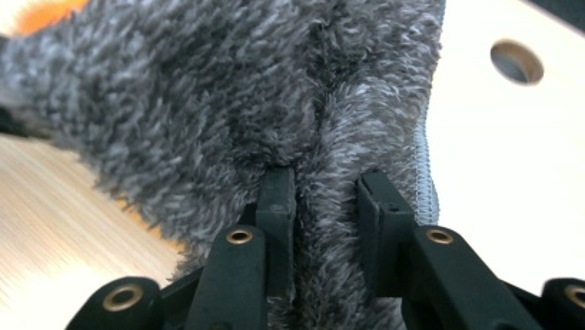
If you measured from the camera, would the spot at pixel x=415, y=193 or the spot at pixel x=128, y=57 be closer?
spot at pixel x=128, y=57

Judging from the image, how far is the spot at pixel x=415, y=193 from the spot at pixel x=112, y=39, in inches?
4

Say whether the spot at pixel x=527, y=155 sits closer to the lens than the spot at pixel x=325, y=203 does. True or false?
False

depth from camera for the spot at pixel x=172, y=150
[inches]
3

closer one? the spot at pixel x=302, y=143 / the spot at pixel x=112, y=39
spot at pixel x=112, y=39

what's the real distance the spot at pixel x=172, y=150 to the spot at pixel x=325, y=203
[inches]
2

